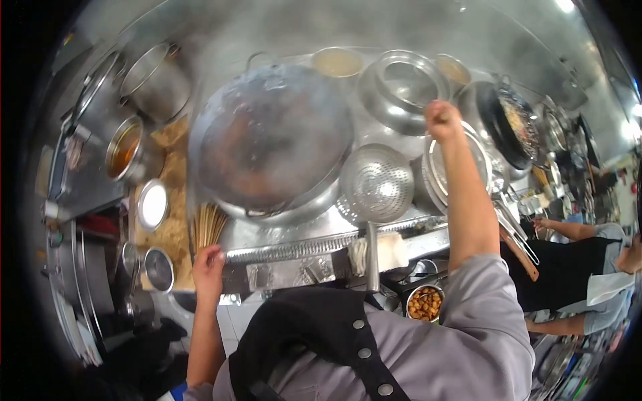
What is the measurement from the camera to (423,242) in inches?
23.97

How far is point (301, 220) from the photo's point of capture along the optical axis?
2.016 feet

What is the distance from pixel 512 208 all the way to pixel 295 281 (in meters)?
0.822

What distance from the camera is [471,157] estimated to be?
1.157ft

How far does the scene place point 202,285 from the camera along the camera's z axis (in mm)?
305

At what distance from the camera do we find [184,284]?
0.485 m

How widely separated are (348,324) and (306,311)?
0.071m

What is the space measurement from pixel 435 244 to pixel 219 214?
68.4cm

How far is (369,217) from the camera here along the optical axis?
63.2cm

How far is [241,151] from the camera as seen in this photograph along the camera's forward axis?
52.8 cm

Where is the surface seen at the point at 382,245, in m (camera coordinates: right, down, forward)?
(0.117, 0.134, 0.553)

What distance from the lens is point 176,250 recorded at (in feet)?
1.672

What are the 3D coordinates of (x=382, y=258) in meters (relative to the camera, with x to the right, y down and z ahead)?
(0.118, 0.170, 0.546)

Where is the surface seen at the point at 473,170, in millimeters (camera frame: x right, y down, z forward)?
(261, -52, 338)

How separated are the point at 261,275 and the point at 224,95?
0.541m

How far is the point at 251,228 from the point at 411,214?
0.534 metres

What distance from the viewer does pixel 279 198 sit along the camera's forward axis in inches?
16.75

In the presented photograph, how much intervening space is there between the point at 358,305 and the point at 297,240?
37.3 centimetres
